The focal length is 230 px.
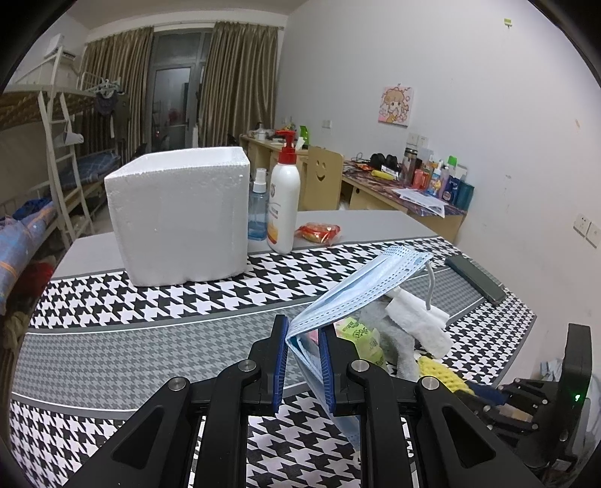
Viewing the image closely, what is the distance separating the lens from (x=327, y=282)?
34.1cm

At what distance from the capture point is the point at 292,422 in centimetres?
16.5

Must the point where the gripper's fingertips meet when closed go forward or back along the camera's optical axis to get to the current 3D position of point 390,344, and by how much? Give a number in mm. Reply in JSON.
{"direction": "forward", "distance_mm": 88}

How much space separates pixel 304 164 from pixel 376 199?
2.370 feet

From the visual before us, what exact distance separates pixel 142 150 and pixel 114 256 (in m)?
2.543

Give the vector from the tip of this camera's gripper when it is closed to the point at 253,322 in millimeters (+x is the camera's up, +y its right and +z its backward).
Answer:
(-37, -57, -129)

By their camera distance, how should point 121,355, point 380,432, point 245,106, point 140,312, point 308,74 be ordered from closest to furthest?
1. point 380,432
2. point 121,355
3. point 140,312
4. point 308,74
5. point 245,106

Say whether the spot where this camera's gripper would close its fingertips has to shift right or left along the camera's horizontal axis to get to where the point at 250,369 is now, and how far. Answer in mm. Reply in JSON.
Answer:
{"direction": "left", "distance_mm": 18}

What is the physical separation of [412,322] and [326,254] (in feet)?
0.691

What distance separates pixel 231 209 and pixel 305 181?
4.026ft

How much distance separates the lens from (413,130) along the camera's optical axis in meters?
1.201

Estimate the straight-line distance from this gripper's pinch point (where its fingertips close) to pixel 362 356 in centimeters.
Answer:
11.2

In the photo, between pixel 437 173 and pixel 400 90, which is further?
pixel 400 90

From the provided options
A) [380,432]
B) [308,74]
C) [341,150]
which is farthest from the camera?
[308,74]

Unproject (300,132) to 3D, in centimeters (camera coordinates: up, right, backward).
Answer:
(157.6, -2.3, -252.7)

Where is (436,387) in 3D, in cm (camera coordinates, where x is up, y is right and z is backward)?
(-4.4, 4.6, -6.1)

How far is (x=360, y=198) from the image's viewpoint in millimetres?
1024

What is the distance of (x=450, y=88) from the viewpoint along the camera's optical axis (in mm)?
848

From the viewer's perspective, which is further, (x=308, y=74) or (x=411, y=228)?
(x=308, y=74)

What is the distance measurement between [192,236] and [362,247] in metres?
0.317

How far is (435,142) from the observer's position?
1083 millimetres

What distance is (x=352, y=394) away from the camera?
68 mm

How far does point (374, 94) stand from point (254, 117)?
238.9 cm

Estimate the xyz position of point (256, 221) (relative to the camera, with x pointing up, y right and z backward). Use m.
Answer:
(0.070, -0.081, -0.403)

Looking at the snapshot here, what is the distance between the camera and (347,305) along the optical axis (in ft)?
0.367

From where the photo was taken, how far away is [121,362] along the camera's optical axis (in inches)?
6.75
